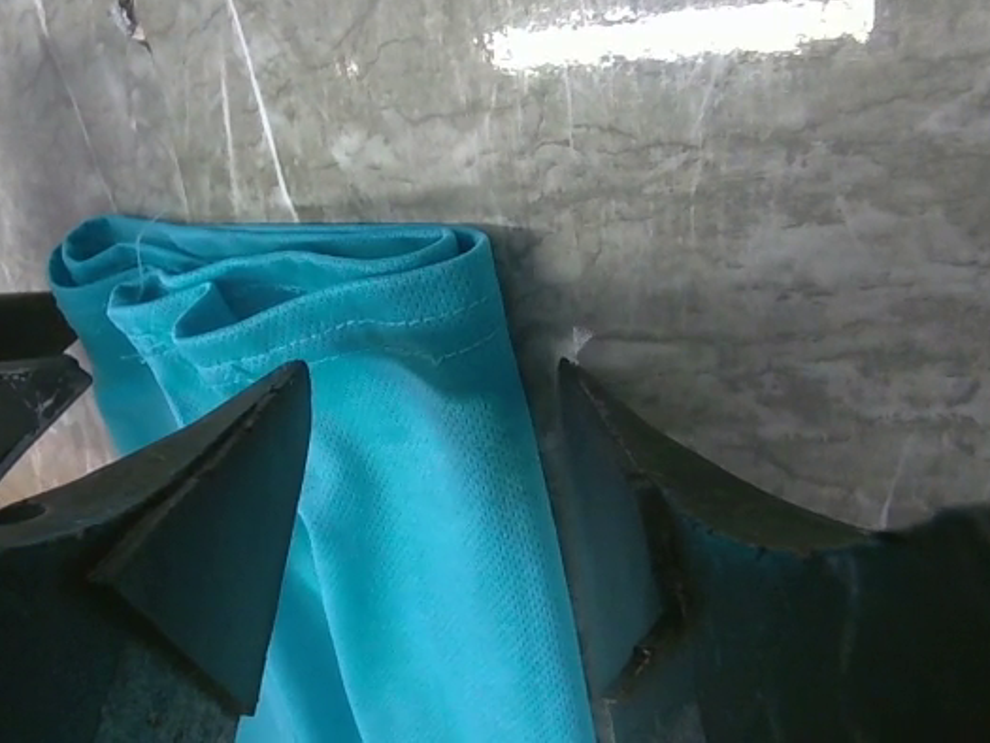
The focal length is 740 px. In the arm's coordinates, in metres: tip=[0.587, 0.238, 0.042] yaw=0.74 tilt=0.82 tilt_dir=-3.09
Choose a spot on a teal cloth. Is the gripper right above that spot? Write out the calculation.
Teal cloth: pixel (427, 625)
Spot straight below the gripper: (438, 373)
Error right in the picture ≈ -0.012 m
Error up in the picture ≈ -0.083 m
Picture right, in the arm's axes = (cos(yaw), sin(yaw)) = (cos(0.74), sin(0.74)) = (0.738, 0.674)
Picture up, in the arm's axes = (-sin(yaw), cos(yaw)) = (-0.674, 0.738)
Move = error right × picture right + error up × picture up = -0.012 × (0.738, 0.674) + (-0.083) × (-0.674, 0.738) = (0.047, -0.069) m
Target = tip + move = (0.587, 0.238) + (0.047, -0.069) = (0.634, 0.169) m
Distance to move = √(0.047² + (-0.069)²) = 0.083 m
Lined up (within 0.02 m)? 0.083 ≥ 0.02, so no
